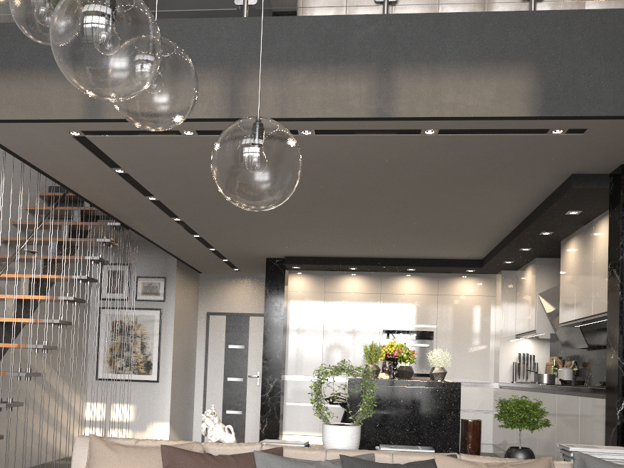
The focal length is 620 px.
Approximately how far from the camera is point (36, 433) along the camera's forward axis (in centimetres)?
682

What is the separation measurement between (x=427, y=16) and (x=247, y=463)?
268 centimetres

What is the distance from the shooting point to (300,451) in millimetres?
2955

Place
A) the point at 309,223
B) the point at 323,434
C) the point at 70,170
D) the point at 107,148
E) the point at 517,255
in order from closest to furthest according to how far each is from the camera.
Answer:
the point at 323,434 < the point at 107,148 < the point at 70,170 < the point at 309,223 < the point at 517,255

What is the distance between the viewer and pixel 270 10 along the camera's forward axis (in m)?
8.92

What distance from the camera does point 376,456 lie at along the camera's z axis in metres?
2.92

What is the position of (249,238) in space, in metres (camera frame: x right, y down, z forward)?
(-0.70, 0.06, 7.02)

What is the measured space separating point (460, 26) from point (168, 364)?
5858 millimetres

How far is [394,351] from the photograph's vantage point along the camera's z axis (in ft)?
17.7

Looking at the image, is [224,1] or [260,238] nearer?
[224,1]

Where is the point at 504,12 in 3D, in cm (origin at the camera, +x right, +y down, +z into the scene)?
(107, -121, 381)

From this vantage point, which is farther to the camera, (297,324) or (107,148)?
(297,324)

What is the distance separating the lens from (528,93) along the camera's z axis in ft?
12.1

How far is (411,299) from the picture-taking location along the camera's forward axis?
26.9ft

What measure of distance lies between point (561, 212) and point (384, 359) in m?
1.86

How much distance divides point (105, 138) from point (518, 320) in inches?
212

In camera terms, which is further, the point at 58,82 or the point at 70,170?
the point at 70,170

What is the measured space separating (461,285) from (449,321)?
19.7 inches

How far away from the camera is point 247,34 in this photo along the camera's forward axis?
391 cm

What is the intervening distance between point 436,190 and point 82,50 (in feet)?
13.0

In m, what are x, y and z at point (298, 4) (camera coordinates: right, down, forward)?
(-0.08, -1.33, 4.01)

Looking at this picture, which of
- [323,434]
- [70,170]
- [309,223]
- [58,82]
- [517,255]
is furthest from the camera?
[517,255]

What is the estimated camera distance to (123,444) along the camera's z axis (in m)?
3.01
